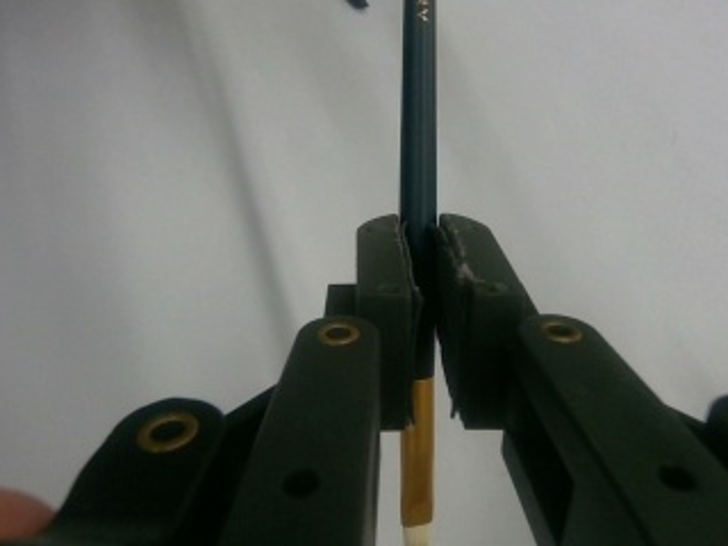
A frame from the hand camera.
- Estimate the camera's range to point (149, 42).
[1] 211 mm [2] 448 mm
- 1
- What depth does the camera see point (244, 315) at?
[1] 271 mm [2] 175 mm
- 2
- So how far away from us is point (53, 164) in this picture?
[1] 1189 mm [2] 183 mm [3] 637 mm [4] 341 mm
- 2
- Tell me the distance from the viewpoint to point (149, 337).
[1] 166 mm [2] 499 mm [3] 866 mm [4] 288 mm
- 1
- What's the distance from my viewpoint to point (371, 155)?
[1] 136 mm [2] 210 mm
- 2
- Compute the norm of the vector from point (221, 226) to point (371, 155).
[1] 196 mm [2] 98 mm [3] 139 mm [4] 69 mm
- 4
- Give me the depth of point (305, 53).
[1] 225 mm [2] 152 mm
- 1
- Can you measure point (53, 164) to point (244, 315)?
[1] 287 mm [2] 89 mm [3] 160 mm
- 2
